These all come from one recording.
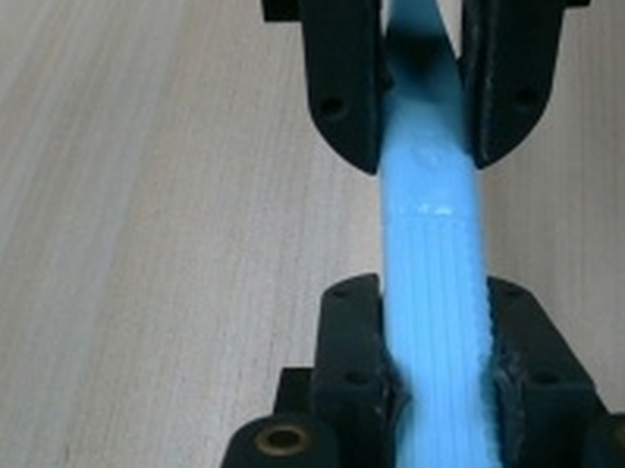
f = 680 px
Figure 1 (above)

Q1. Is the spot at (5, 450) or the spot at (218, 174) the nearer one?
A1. That's the spot at (5, 450).

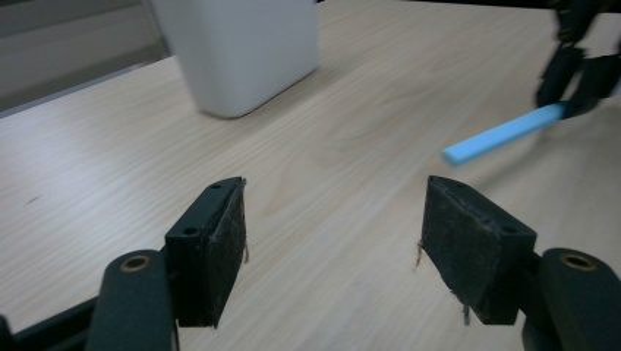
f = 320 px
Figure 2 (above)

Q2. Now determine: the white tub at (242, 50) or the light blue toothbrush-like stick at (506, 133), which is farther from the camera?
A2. The white tub, it's more distant.

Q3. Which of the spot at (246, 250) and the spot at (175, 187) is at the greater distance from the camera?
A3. The spot at (175, 187).

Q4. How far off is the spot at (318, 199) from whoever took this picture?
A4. Close to 20.6 cm.

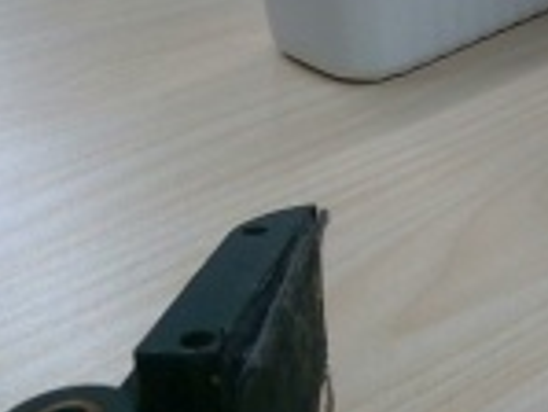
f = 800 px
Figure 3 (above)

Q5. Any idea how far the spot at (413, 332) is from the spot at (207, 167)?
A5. Roughly 10.0 cm.

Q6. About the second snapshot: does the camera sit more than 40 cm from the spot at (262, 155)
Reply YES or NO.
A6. NO

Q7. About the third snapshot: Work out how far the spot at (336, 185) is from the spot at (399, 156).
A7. They're about 2.3 cm apart.

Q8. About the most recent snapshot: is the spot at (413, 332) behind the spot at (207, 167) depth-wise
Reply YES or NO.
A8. NO

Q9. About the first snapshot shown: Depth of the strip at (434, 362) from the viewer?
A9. About 7.8 cm from the camera.

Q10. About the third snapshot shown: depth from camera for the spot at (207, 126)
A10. The spot at (207, 126) sits about 28.1 cm away.

